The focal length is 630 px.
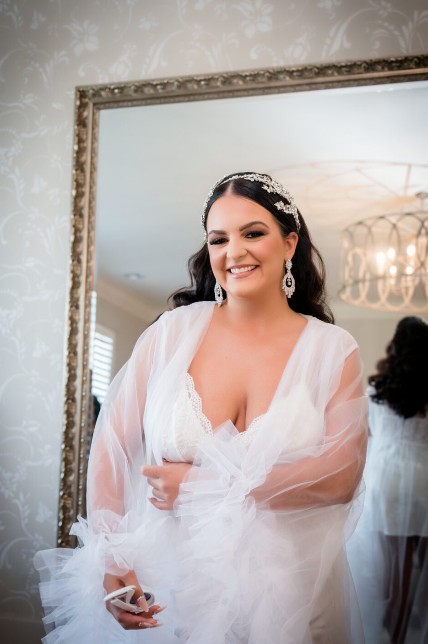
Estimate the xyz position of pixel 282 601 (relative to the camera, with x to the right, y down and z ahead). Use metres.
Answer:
(0.14, 0.57, 1.30)

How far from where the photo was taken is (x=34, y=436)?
7.58 feet

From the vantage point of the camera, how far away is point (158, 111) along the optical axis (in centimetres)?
228

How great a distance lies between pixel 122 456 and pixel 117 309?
2.63 ft

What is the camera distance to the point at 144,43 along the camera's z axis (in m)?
2.35

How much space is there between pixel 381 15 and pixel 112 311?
1382mm

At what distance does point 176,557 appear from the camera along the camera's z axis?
142 centimetres

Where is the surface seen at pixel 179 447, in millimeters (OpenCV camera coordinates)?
(-80, 290, 1461)

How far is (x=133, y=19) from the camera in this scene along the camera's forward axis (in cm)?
236

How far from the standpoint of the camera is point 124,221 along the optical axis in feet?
7.46

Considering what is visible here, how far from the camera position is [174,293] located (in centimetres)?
195

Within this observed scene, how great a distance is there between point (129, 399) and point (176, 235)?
30.7 inches

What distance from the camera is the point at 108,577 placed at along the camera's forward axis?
4.38 ft

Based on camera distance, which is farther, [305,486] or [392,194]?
[392,194]

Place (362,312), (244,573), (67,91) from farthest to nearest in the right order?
(67,91) → (362,312) → (244,573)

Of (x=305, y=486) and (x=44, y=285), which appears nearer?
(x=305, y=486)

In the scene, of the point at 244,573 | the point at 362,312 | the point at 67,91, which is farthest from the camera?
the point at 67,91

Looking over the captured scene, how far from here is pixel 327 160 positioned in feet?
6.93

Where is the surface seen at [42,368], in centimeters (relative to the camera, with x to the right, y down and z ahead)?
(-63, 17, 232)

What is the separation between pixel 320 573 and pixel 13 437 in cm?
138

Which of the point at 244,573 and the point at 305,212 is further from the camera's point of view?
the point at 305,212

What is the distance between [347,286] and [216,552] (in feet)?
3.42

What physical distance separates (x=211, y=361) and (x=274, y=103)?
108cm
